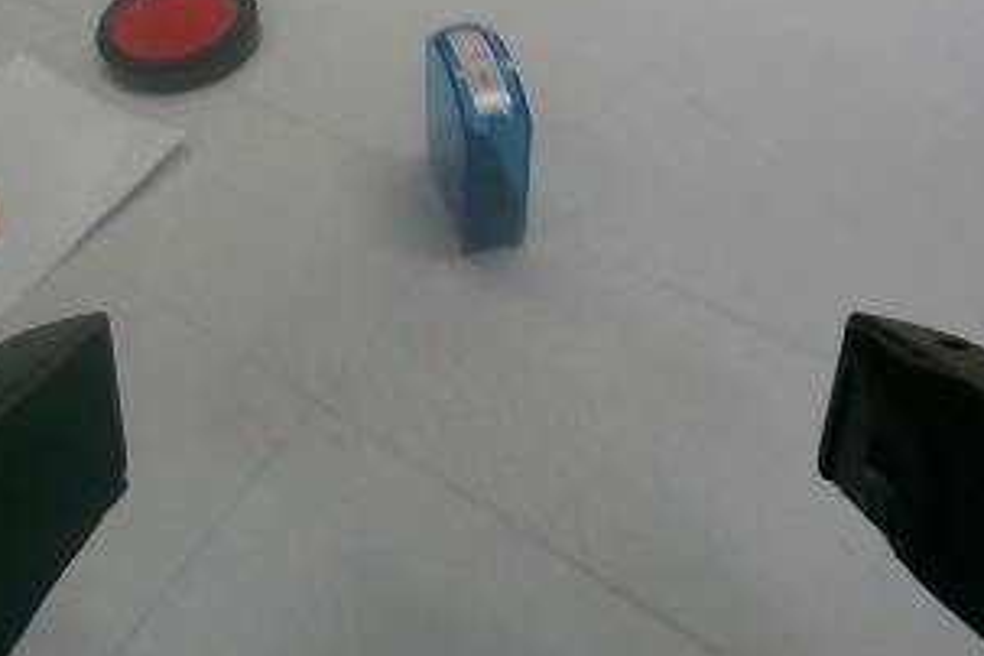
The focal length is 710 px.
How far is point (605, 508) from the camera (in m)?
0.185
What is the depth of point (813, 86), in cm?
26.8
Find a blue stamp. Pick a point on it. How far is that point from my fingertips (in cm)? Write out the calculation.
Where the fingertips would meet: at (459, 348), depth ≈ 11.2 cm
Blue stamp: at (475, 138), depth ≈ 19.6 cm
Ahead = object depth − fingertip depth = 19.6 − 11.2 = 8.4 cm
Right of the fingertips ≈ 1.1 cm
Down from the fingertips ≈ -5.2 cm
Straight-line distance = √(ahead² + right² + down²) = √(8.4² + 1.1² + (-5.2)²) = 9.9 cm
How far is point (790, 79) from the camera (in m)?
0.271
